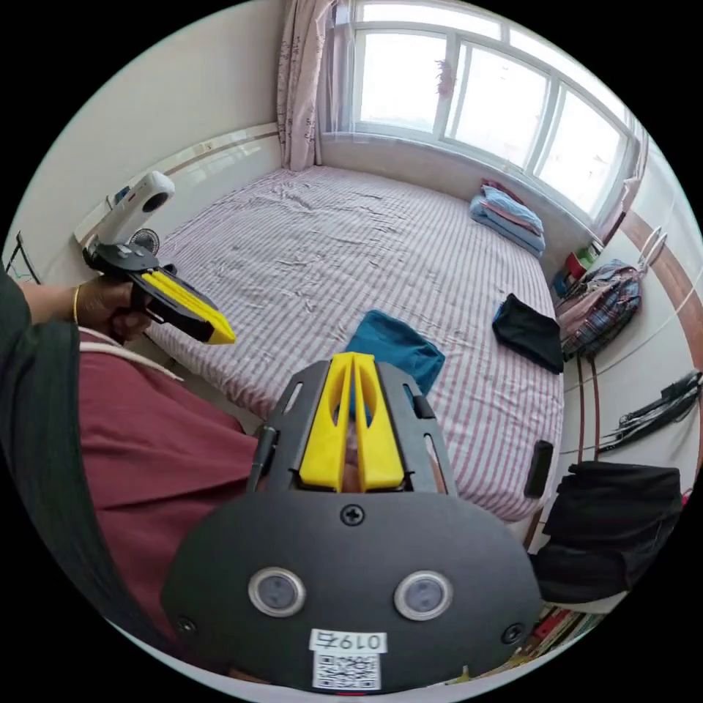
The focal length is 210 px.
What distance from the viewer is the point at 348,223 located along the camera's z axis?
908 millimetres

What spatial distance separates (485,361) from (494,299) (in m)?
0.33

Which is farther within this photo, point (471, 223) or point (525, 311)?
point (471, 223)

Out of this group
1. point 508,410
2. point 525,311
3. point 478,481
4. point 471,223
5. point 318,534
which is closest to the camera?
point 318,534

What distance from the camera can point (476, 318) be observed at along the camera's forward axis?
2.184 feet

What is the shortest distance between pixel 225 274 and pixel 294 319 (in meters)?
0.43

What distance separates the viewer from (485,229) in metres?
0.98

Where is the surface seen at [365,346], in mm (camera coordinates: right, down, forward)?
(29, -31, 558)

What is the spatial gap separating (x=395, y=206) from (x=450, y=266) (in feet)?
1.95

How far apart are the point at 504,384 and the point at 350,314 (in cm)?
53.9

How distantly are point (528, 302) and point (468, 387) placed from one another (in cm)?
60.9

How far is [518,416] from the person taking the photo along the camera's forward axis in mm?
496

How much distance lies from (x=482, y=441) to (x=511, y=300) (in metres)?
0.56

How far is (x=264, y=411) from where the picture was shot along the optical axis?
20.50 inches

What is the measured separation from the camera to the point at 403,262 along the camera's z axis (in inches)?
30.69

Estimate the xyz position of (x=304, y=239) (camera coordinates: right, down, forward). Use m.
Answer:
(-0.228, -0.545, 0.842)

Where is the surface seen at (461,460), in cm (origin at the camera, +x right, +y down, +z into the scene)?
(27.3, 26.1, 44.4)

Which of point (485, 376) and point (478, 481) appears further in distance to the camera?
point (485, 376)

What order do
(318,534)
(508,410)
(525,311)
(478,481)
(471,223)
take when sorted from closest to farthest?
(318,534) → (478,481) → (508,410) → (525,311) → (471,223)

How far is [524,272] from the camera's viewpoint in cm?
82.3

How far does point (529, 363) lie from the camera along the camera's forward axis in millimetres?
578

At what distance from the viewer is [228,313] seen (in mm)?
642

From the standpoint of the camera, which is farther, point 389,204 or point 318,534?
point 389,204
